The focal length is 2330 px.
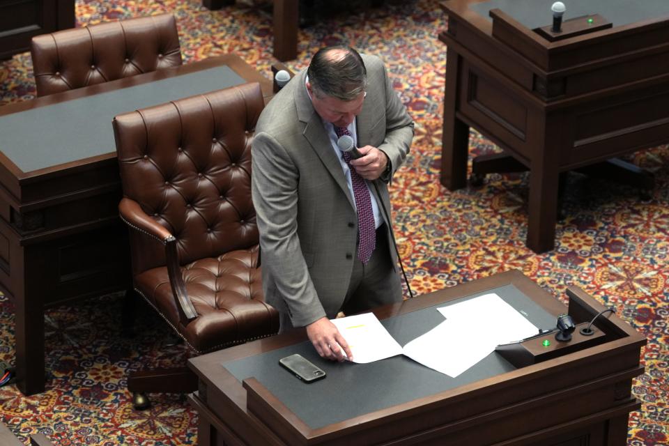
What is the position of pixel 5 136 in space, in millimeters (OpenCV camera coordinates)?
(-1405, -368, 9963)

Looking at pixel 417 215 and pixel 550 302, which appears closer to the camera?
pixel 550 302

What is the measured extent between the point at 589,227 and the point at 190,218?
10.0ft

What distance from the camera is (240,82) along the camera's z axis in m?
10.8

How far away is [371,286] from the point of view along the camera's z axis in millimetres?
8385

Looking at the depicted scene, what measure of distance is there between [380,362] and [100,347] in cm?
330

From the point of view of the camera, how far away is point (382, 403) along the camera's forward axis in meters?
7.01

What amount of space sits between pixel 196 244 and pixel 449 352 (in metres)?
2.56

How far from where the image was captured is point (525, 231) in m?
12.1

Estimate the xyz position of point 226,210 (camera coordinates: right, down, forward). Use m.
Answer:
(-0.46, -0.05, 9.93)

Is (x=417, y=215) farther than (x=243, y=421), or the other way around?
(x=417, y=215)

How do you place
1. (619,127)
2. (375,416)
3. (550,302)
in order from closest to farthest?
(375,416)
(550,302)
(619,127)

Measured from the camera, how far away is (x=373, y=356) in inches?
294

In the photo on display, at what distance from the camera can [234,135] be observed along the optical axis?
32.6 ft

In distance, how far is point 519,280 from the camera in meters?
8.32

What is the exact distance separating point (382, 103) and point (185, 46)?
791 cm

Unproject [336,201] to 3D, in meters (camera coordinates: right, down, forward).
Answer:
(0.01, -0.07, 7.70)

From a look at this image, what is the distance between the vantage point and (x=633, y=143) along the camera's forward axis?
38.6 ft

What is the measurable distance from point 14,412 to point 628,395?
309cm

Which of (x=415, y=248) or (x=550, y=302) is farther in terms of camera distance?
(x=415, y=248)

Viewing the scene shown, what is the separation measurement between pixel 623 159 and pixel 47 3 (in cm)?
336

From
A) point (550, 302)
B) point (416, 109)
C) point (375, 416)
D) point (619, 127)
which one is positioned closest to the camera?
point (375, 416)

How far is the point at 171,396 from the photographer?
991 centimetres
